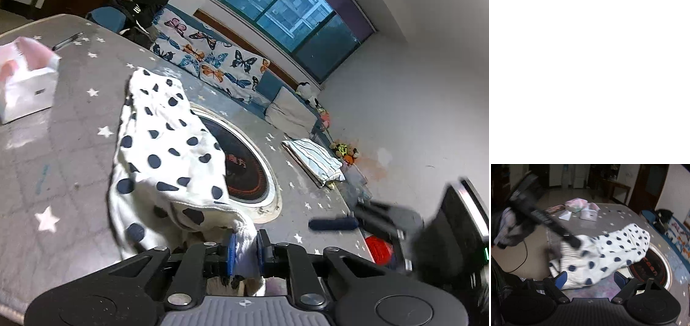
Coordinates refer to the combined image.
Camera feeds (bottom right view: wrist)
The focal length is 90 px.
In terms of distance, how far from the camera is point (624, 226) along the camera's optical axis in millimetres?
501

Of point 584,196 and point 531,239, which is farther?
point 584,196

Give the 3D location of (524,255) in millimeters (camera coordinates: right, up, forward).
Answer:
(-849, -68, 978)

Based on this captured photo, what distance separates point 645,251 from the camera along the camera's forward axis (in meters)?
0.380

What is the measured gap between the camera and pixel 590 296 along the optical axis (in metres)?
0.225

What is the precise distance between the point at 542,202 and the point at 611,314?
3011mm

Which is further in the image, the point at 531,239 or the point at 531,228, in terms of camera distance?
the point at 531,239

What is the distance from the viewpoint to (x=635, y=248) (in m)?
0.367

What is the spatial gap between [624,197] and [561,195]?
216.1 centimetres

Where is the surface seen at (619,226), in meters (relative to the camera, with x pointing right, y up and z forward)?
(0.162, 0.131, 0.488)

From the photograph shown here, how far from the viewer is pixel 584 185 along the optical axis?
3743 mm

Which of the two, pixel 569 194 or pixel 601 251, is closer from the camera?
pixel 601 251

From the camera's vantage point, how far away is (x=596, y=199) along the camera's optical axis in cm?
281.2

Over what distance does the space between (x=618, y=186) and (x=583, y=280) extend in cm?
269.3

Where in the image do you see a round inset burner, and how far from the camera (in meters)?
(655,267), 0.332 meters

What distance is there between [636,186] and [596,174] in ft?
7.603

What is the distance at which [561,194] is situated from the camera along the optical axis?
2.844 m

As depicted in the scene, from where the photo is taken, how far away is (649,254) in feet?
1.251
